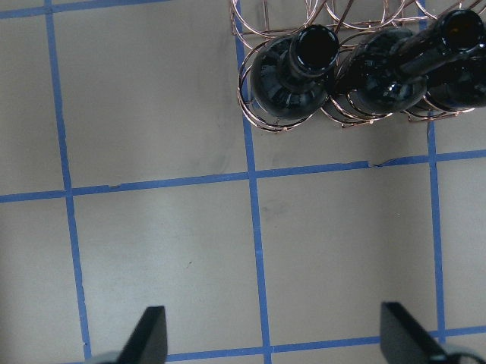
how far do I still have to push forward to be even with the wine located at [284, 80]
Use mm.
About 112 mm.

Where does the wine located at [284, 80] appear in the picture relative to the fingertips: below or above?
Above.

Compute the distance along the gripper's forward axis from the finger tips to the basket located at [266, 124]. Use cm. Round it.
About 30 cm.

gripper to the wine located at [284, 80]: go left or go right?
Right.

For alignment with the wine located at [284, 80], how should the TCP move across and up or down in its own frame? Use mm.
Right by 17 mm / up by 125 mm.

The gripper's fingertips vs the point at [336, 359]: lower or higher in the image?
Higher.

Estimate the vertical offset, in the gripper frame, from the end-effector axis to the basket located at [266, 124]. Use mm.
Up by 105 mm.

